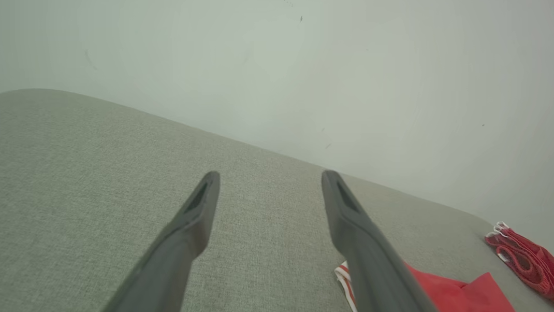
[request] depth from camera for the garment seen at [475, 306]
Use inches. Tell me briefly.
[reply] The garment seen at [475, 306] has a depth from the camera of 10.5 inches.
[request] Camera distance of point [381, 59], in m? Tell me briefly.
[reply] From the lens, point [381, 59] is about 0.590 meters away.
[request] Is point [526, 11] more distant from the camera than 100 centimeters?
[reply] no
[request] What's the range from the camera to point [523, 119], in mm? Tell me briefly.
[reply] The distance from the camera to point [523, 119] is 690 millimeters.
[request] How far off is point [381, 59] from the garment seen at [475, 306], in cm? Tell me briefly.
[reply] The vector from the garment seen at [475, 306] to point [381, 59] has a length of 50.6 centimeters.
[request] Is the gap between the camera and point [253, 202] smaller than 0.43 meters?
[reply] yes
